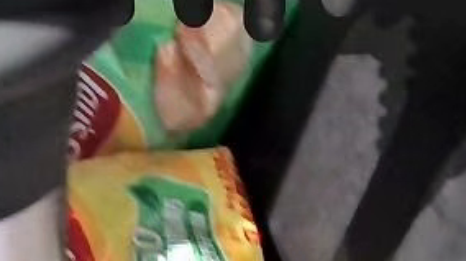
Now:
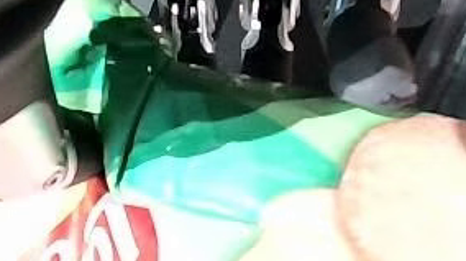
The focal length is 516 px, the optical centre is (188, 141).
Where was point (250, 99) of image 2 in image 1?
moved
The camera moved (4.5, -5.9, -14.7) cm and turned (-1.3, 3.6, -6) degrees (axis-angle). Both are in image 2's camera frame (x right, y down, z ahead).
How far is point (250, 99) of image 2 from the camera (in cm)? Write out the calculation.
Same point in image 1: it moved, so can't triangulate
Estimated depth ≈ 10.1 cm
